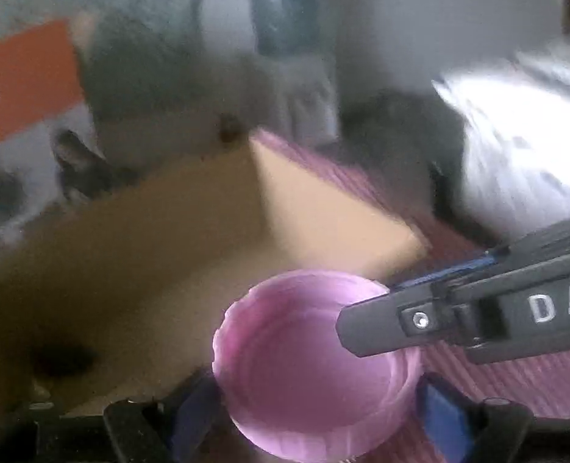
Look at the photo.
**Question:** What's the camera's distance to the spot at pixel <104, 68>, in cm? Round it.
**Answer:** Roughly 145 cm.

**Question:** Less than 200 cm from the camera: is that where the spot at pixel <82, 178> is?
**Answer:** Yes.

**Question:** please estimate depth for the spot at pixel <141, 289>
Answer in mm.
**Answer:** Roughly 402 mm.

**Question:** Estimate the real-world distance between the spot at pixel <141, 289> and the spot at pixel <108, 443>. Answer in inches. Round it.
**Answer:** Roughly 13 in.

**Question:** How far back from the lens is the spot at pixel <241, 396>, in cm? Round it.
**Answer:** Roughly 14 cm.

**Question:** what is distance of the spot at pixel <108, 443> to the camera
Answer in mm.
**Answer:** Roughly 83 mm.

